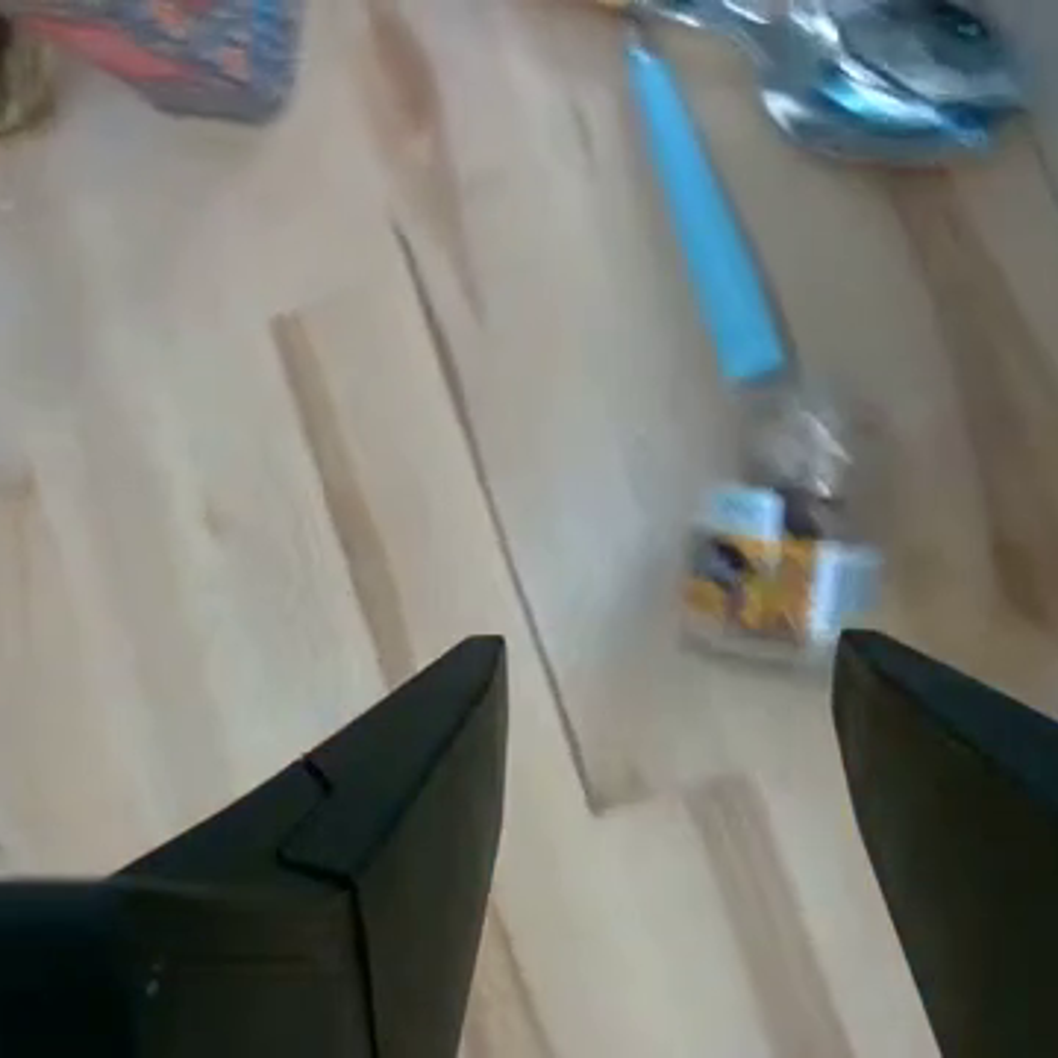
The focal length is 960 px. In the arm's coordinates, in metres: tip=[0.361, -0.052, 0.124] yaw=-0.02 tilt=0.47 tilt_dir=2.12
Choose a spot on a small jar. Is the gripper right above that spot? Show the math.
Small jar: pixel (777, 577)
Spot straight below the gripper: (770, 627)
Gap right in the image ~ 0.001 m
Gap up in the image ~ 0.010 m
Image right, in the arm's axes = (cos(yaw), sin(yaw)) = (cos(-0.02), sin(-0.02)) = (1.000, -0.020)
Image up, in the arm's axes = (-sin(yaw), cos(yaw)) = (0.020, 1.000)
Move = gap right * image right + gap up * image up = 0.001 * (1.000, -0.020) + 0.010 * (0.020, 1.000) = (0.001, 0.010) m
New position = tip + move = (0.361, -0.052) + (0.001, 0.010) = (0.362, -0.042) m
Length of the move = sqrt(0.001**2 + 0.010**2) = 0.010 m
Lined up (within 0.02 m)? 0.010 < 0.02, so yes
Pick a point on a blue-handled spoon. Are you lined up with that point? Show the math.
Blue-handled spoon: pixel (700, 218)
Spot straight below the gripper: (770, 627)
Gap right in the image ~ -0.019 m
Gap up in the image ~ 0.095 m
Image right, in the arm's axes = (cos(yaw), sin(yaw)) = (cos(-0.02), sin(-0.02)) = (1.000, -0.020)
Image up, in the arm's axes = (-sin(yaw), cos(yaw)) = (0.020, 1.000)
Move = gap right * image right + gap up * image up = -0.019 * (1.000, -0.020) + 0.095 * (0.020, 1.000) = (-0.017, 0.095) m
New position = tip + move = (0.361, -0.052) + (-0.017, 0.095) = (0.344, 0.043) m
Length of the move = sqrt((-0.017)**2 + 0.095**2) = 0.097 m
Lined up (within 0.02 m)? 0.097 >= 0.02, so no
